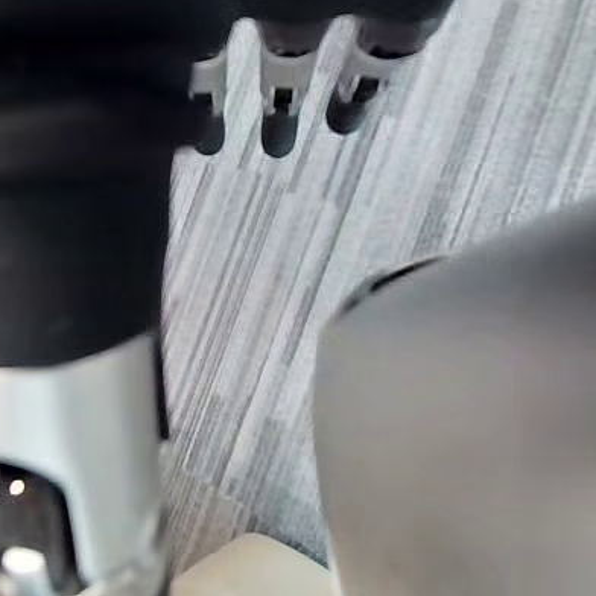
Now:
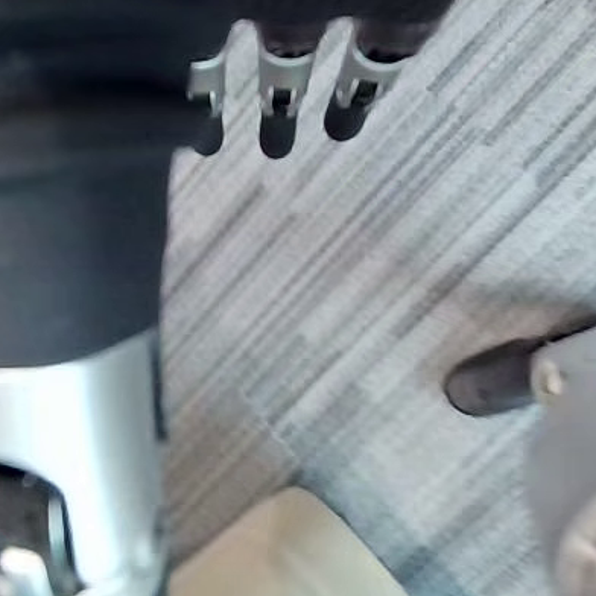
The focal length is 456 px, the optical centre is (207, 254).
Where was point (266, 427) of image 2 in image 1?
[214, 491]
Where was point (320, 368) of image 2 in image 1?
[237, 417]
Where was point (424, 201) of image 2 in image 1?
[262, 248]
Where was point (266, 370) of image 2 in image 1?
[196, 437]
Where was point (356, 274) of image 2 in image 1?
[235, 325]
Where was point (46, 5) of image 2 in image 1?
on the gripper
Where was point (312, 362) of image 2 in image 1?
[229, 414]
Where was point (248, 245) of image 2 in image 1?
hidden
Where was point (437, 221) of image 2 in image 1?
[277, 260]
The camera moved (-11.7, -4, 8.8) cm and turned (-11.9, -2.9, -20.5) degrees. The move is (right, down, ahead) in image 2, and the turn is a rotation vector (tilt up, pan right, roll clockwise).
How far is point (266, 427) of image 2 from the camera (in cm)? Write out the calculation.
Match in image 1: (214, 491)
Lens distortion: small
Corrected for the turn = (214, 491) rotated by (11.9, 2.9, 20.5) degrees = (174, 375)
Disparity in x = 174 − 266 = -92 px
Pixels from centre = 174 − 207 = -33 px
Depth = (focal length × move right − pixels from centre × move ahead) ÷ disparity = (456 × (-11.7) − (-33) × 8.8) ÷ (-92) = (-5335.2 − (-290.4)) ÷ (-92) = -5044.8 ÷ (-92) = 54.8 cm
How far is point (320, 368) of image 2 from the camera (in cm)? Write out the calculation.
Match in image 1: (237, 417)
Lens distortion: small
Corrected for the turn = (237, 417) rotated by (11.9, 2.9, 20.5) degrees = (218, 322)
Disparity in x = 218 − 320 = -102 px
Pixels from centre = 218 − 207 = 11 px
Depth = (focal length × move right − pixels from centre × move ahead) ÷ disparity = (456 × (-11.7) − 11 × 8.8) ÷ (-102) = (-5335.2 − 96.8) ÷ (-102) = -5432 ÷ (-102) = 53.3 cm
